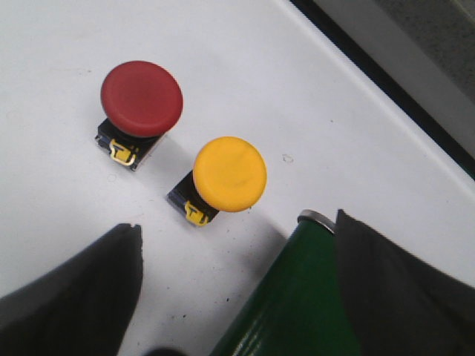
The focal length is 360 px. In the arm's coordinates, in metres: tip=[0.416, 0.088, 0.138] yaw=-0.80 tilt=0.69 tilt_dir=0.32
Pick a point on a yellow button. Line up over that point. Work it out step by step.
Yellow button: pixel (230, 173)
Where the gripper would land: (162, 260)
Gap right in the image ~ 0.016 m
Gap up in the image ~ 0.042 m
Image right, in the arm's axes = (cos(yaw), sin(yaw)) = (cos(-0.80), sin(-0.80)) = (0.697, -0.717)
Image up, in the arm's axes = (-sin(yaw), cos(yaw)) = (0.717, 0.697)
Move = gap right * image right + gap up * image up = 0.016 * (0.697, -0.717) + 0.042 * (0.717, 0.697) = (0.041, 0.018) m
Target = tip + move = (0.416, 0.088) + (0.041, 0.018) = (0.457, 0.106) m
Distance to move = sqrt(0.041**2 + 0.018**2) = 0.045 m
Lined up already (within 0.02 m)? 0.045 >= 0.02, so no
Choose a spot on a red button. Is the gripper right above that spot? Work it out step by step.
Red button: pixel (141, 94)
Where the gripper would land: (162, 260)
Gap right in the image ~ -0.029 m
Gap up in the image ~ 0.076 m
Image right, in the arm's axes = (cos(yaw), sin(yaw)) = (cos(-0.80), sin(-0.80)) = (0.697, -0.717)
Image up, in the arm's axes = (-sin(yaw), cos(yaw)) = (0.717, 0.697)
Move = gap right * image right + gap up * image up = -0.029 * (0.697, -0.717) + 0.076 * (0.717, 0.697) = (0.034, 0.074) m
Target = tip + move = (0.416, 0.088) + (0.034, 0.074) = (0.450, 0.162) m
Distance to move = sqrt(0.034**2 + 0.074**2) = 0.081 m
Lined up (within 0.02 m)? 0.081 >= 0.02, so no
